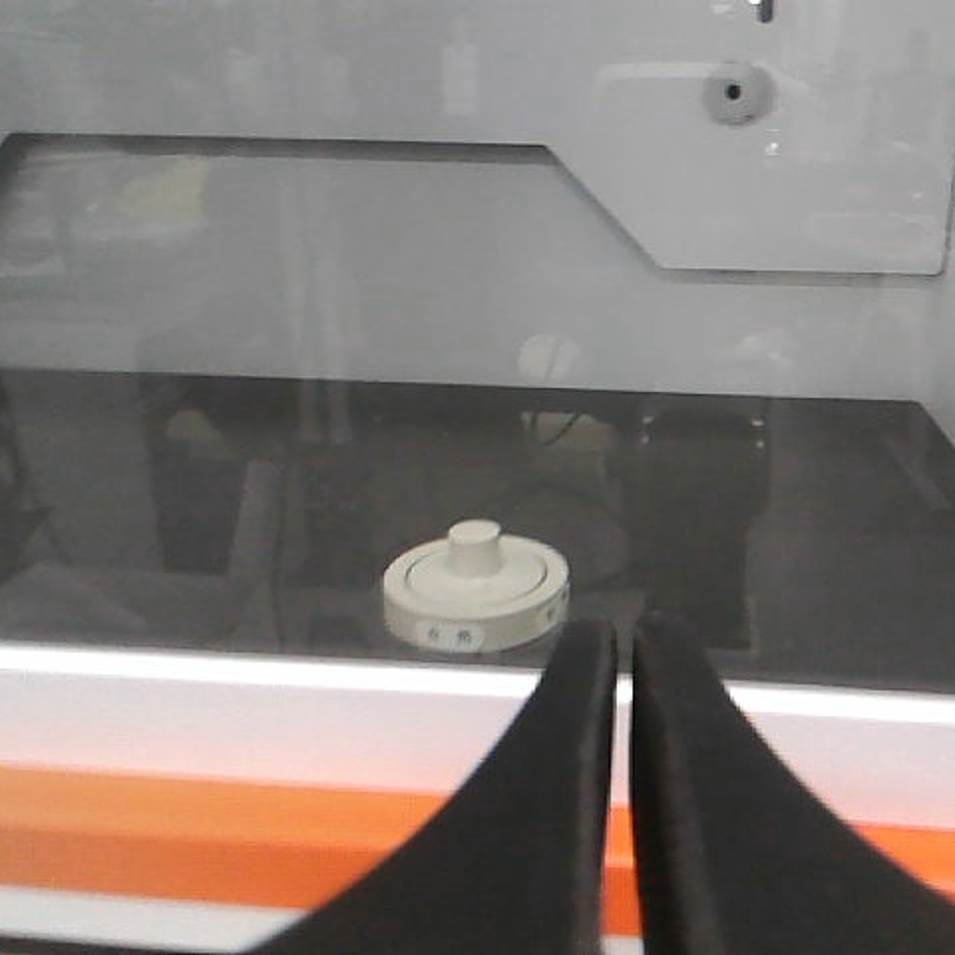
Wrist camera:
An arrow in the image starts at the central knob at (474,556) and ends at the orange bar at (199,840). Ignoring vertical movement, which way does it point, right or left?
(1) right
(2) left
2
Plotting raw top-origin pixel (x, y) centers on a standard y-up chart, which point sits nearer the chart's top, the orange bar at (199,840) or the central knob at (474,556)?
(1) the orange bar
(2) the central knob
1
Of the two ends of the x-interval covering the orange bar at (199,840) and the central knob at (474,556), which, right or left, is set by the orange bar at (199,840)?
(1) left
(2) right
1
